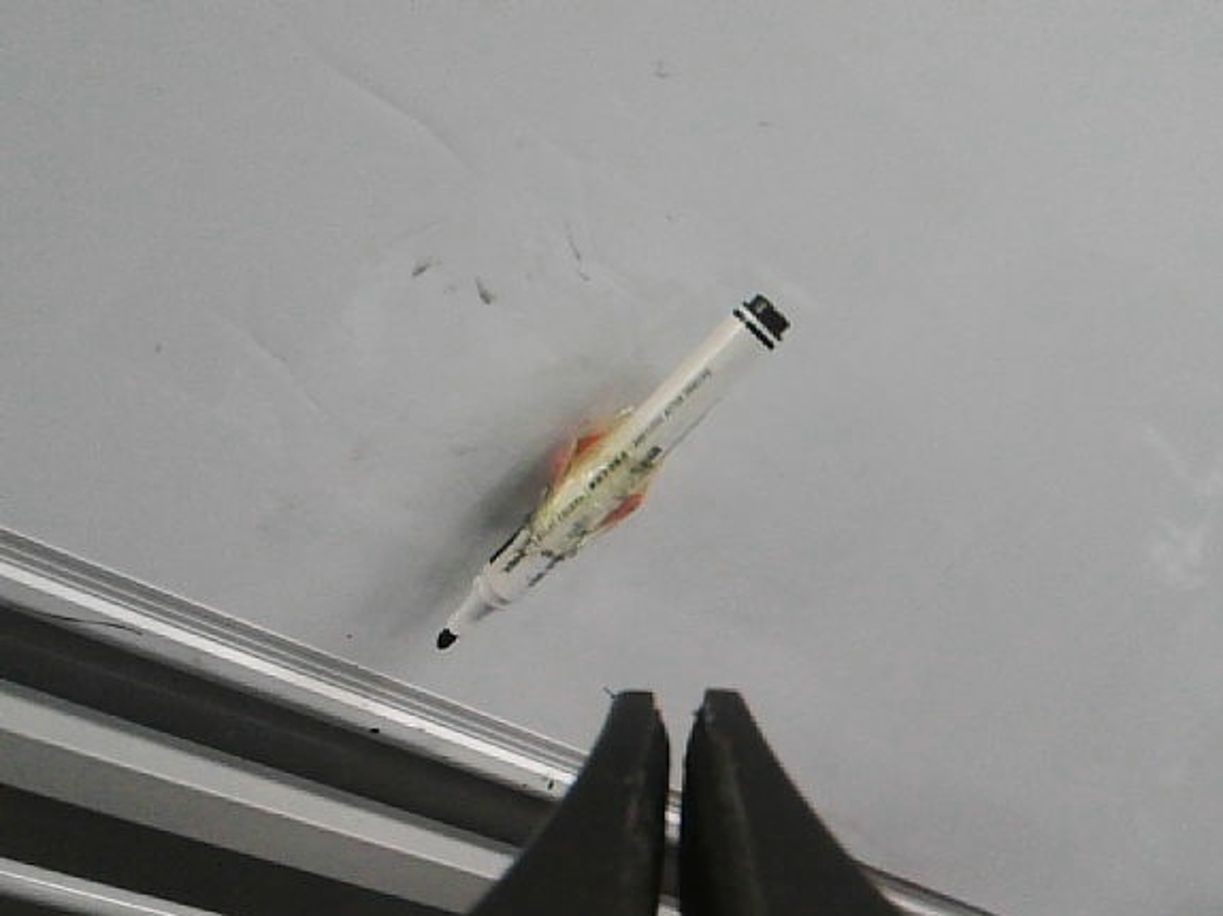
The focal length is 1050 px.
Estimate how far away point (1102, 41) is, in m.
0.29
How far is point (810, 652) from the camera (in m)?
0.36
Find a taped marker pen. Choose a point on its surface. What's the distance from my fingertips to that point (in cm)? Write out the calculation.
Where the fingertips would meet: at (679, 767), depth ≈ 11.6 cm
Taped marker pen: at (604, 469), depth ≈ 28.5 cm
Ahead = object depth − fingertip depth = 28.5 − 11.6 = 16.9 cm
Right of the fingertips ≈ -2.1 cm
Down from the fingertips ≈ -3.3 cm
Straight-line distance = √(ahead² + right² + down²) = √(16.9² + (-2.1)² + (-3.3)²) = 17.3 cm
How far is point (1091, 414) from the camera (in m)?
0.35
